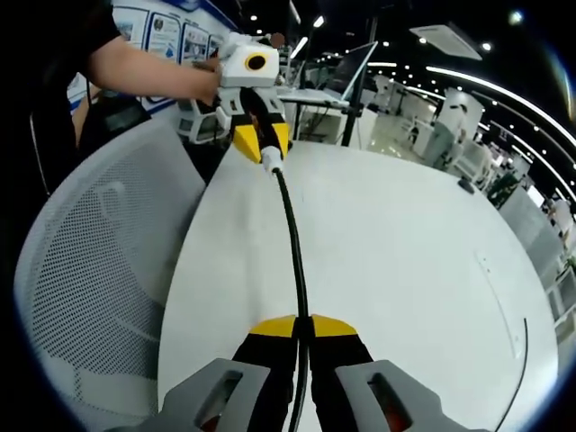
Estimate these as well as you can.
Find the distance between pixel <241, 81> and the camera.
a) 269 millimetres
b) 191 millimetres
b
Is pixel <252, 201> farther from the camera than pixel <252, 132>?
a) No
b) Yes
b
As seen in the photo, which lies farther from the camera: pixel <443, 199> or pixel <268, 305>?
a) pixel <268, 305>
b) pixel <443, 199>
b
From where this photo was taken, how far away is pixel <193, 217>?
a) 850 millimetres
b) 500 millimetres
c) 173 millimetres
d) 295 millimetres
d
In the actual world, pixel <443, 199> is how far from pixel <268, 305>?
a) 571 millimetres
b) 294 millimetres
c) 78 millimetres
d) 152 millimetres
a
Tell me the distance from the camera to pixel <153, 195>.
a) 218 millimetres
b) 479 millimetres
a
